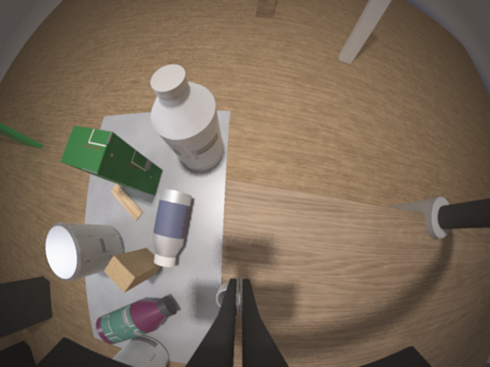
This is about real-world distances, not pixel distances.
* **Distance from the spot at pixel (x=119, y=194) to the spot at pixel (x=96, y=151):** 16cm
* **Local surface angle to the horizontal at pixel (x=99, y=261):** 90 deg
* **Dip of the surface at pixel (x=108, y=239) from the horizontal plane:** 90 deg
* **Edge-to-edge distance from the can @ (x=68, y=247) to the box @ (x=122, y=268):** 3cm
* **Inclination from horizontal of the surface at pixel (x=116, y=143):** 90 deg
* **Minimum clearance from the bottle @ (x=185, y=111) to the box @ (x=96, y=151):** 3cm
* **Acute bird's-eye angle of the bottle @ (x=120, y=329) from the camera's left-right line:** 31 deg
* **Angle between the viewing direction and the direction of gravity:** 11 deg
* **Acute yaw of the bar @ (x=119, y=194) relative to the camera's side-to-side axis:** 39 deg
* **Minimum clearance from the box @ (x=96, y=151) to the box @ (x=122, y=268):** 8cm
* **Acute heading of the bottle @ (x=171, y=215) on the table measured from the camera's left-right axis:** 80 deg
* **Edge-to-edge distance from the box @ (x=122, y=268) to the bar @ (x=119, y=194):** 4cm
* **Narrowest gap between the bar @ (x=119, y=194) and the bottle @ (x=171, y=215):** 4cm
